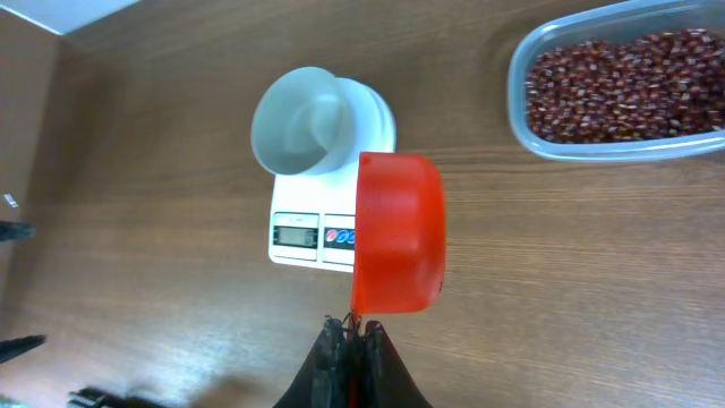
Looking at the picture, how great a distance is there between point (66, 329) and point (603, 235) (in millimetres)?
842

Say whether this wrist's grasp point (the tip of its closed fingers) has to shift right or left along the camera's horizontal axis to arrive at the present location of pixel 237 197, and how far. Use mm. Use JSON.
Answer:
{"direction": "left", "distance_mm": 173}

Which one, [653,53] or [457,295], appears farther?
[457,295]

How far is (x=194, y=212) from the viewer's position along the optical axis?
558 millimetres

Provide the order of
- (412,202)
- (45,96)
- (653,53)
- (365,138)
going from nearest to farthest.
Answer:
(412,202), (653,53), (365,138), (45,96)

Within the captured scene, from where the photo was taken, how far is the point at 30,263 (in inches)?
29.96

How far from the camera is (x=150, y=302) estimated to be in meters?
0.568

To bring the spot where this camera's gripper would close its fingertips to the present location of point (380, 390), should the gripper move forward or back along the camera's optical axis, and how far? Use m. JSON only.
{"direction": "back", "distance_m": 0.035}

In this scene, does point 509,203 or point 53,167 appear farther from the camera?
point 53,167

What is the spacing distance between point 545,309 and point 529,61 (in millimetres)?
216

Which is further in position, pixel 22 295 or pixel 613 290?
pixel 22 295

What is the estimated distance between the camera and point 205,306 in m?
0.513

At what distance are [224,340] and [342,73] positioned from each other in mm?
384

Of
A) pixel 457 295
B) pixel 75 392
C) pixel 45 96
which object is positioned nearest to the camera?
pixel 457 295

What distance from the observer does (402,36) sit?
1.466 ft

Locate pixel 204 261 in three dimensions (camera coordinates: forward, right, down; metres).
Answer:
(0.530, -0.224, 0.083)

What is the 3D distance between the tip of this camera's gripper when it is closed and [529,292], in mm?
288

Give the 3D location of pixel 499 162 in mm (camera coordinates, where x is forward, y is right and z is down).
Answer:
(366, 139, -41)

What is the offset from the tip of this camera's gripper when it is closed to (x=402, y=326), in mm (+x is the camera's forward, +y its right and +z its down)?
(287, 45, 93)

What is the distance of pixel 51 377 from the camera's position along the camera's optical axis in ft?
2.139

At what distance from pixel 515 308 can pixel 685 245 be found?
14.0 cm

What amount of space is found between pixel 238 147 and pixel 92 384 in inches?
18.23

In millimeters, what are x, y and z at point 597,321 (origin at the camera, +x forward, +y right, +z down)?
(306, 200, 99)

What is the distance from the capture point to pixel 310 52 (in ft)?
1.670

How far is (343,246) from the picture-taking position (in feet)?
1.343

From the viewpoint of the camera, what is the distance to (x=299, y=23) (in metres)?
0.531
